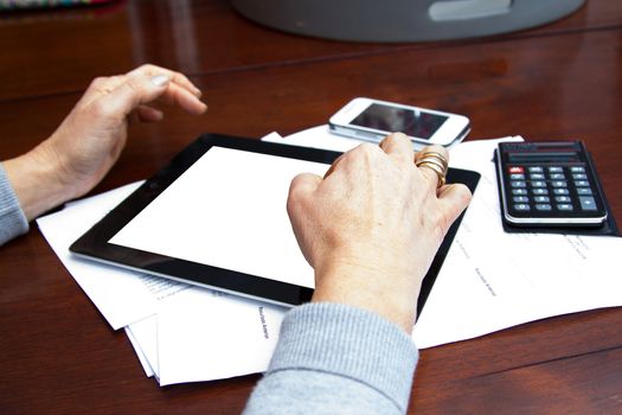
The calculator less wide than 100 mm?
yes
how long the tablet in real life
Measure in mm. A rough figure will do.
249
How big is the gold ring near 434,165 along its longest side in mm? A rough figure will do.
21
